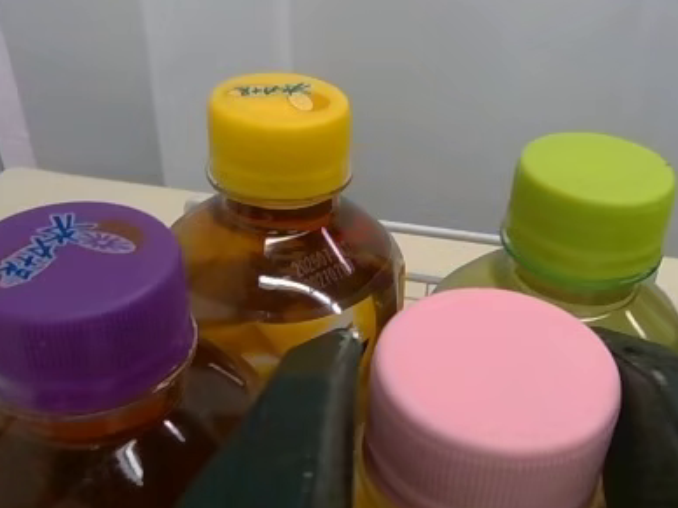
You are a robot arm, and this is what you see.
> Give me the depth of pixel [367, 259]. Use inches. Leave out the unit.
6.4
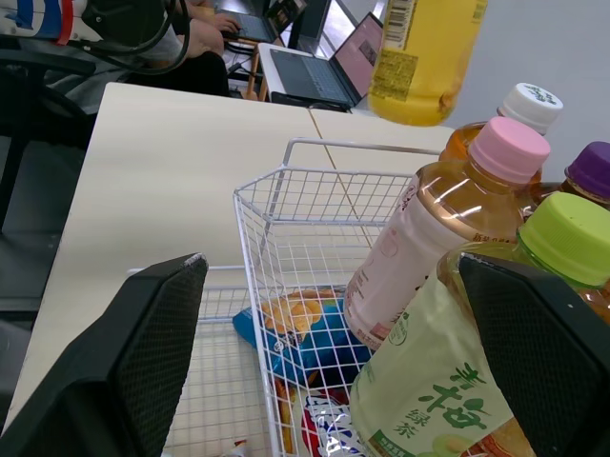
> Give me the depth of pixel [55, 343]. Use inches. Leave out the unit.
12.8
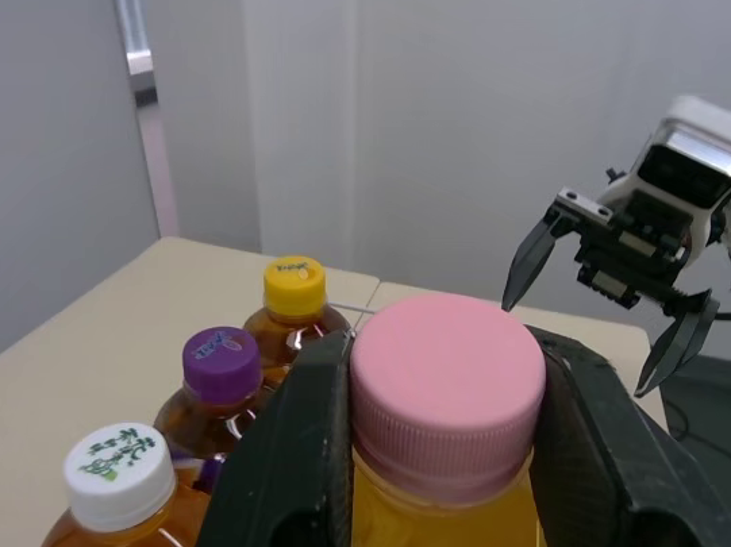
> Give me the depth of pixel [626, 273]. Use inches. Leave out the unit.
10.7
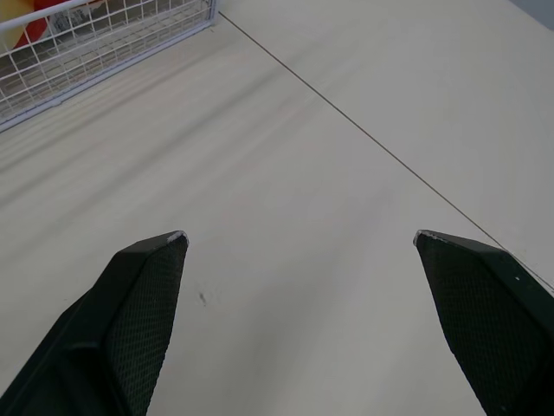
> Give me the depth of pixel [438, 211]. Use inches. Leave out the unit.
10.9
